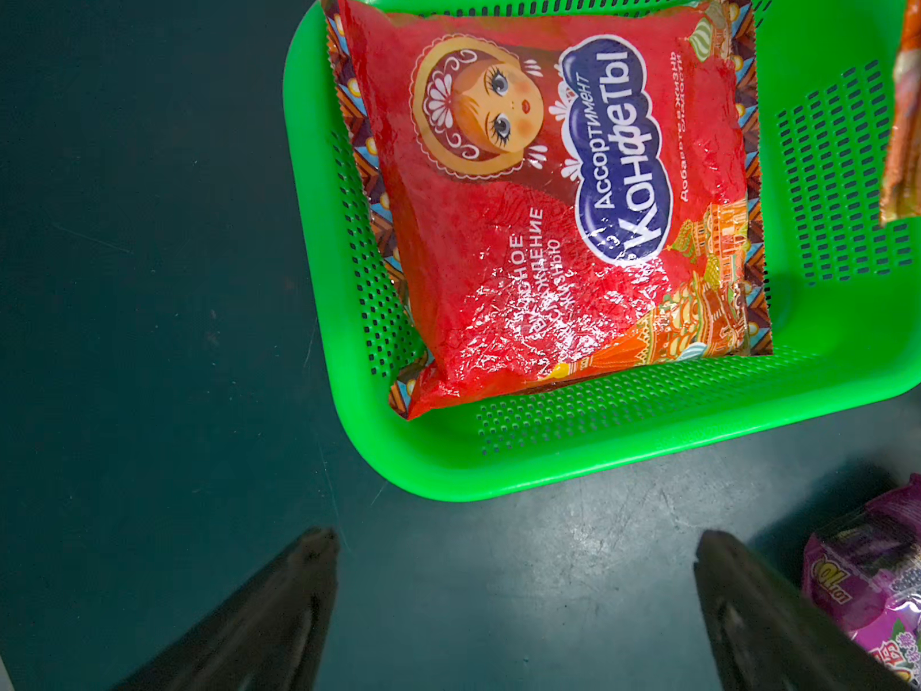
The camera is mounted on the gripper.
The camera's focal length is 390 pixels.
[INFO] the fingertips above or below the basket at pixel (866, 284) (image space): below
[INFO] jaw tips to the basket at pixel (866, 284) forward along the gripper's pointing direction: 19.3 centimetres
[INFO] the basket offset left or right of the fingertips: right: 24.3 centimetres
